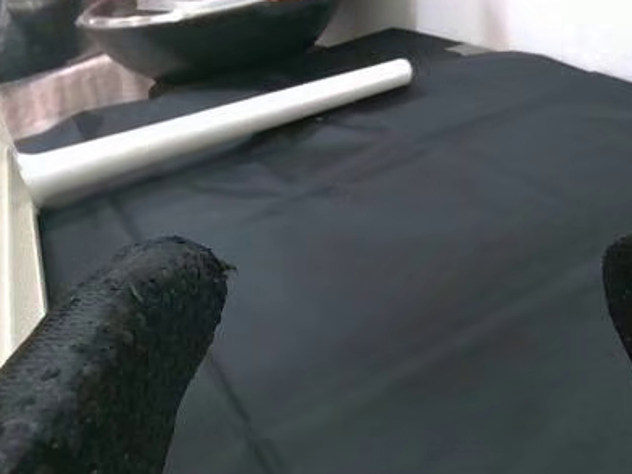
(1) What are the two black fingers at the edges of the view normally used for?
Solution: They are normally used for gripping and picking up objects.
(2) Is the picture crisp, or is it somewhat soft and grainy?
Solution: The picture is somewhat soft and grainy.
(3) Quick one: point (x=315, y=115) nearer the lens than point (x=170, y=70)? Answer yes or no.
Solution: Yes
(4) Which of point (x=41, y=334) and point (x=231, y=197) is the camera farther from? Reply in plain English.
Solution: The more distant is point (x=231, y=197).
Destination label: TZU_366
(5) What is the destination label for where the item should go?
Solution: The destination label is TZU_366.
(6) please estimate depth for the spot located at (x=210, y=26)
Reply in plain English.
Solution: Looks like 29.9 inches.
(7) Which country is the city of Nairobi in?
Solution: Nairobi is in Kenya.
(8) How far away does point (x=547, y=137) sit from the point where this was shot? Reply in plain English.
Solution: Somewhere near 20.3 inches.
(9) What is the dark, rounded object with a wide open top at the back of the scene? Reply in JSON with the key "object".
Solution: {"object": "bowl"}
